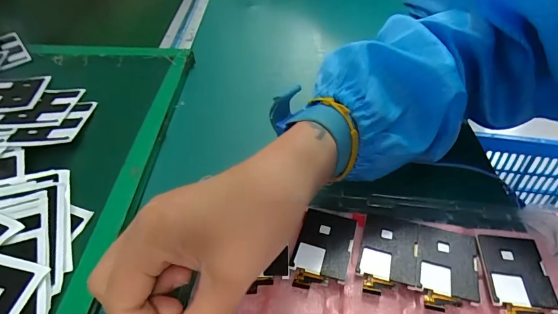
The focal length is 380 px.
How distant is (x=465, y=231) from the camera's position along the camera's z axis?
0.251m

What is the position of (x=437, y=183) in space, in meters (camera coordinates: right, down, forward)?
(0.133, 0.022, 0.315)

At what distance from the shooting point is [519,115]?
28.0 centimetres

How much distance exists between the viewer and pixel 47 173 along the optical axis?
27.2cm

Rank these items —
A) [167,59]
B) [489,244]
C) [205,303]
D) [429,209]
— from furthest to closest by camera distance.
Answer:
[167,59], [429,209], [489,244], [205,303]

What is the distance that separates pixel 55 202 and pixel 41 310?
0.072 metres

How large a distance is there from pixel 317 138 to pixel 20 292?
18.4 cm

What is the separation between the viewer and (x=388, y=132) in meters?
0.233

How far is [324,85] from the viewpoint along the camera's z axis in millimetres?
244

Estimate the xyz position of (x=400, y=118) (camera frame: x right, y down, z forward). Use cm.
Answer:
(7.5, -2.4, 23.3)

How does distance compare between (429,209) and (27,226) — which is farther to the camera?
(429,209)

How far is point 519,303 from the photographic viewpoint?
0.703 feet

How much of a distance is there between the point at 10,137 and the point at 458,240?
339 mm

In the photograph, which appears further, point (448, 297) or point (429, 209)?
point (429, 209)

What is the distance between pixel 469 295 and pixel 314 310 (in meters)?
0.090

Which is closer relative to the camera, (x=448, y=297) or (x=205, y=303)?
(x=205, y=303)

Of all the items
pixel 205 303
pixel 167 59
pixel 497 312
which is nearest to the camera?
pixel 205 303

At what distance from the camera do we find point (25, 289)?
20.9cm

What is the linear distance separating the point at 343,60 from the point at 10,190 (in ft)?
0.797

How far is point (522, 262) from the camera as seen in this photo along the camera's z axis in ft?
0.757

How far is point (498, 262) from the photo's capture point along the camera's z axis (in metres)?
0.233

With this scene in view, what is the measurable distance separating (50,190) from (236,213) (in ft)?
0.517

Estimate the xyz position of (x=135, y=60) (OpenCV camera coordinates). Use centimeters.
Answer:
(-16.1, -10.9, 42.3)
